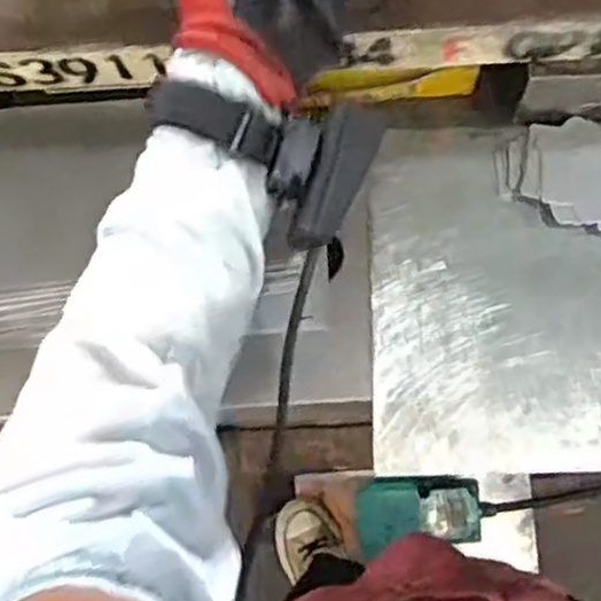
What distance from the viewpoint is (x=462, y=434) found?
57.5cm

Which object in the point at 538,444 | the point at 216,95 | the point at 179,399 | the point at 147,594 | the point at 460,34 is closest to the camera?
the point at 147,594

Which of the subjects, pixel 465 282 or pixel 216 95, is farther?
pixel 465 282

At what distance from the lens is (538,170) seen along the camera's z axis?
58.5 centimetres

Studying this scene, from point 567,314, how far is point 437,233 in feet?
0.365

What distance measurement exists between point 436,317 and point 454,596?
0.189 metres

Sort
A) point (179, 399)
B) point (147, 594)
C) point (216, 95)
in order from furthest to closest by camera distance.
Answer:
point (216, 95) > point (179, 399) > point (147, 594)

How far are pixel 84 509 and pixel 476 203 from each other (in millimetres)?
385

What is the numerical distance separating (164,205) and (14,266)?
0.296 meters

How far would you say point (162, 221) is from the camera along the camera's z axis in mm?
347

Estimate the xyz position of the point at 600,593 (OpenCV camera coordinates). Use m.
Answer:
(0.494, 0.482, 1.327)

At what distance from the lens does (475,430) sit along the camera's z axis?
1.890 feet

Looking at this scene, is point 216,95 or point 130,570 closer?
point 130,570

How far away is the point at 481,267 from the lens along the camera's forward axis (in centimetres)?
58.9

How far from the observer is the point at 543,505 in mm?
1334

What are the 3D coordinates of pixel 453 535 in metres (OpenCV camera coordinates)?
(0.240, 0.365, 1.273)

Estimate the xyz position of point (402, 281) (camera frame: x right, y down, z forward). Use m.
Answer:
(0.075, -0.014, 0.595)

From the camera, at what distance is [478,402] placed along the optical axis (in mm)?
579

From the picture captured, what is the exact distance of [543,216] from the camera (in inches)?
22.97

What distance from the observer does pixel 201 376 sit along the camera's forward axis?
0.344 meters

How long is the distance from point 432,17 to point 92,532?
1.166 feet

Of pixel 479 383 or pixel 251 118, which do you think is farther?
pixel 479 383

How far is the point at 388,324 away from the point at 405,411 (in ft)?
0.208
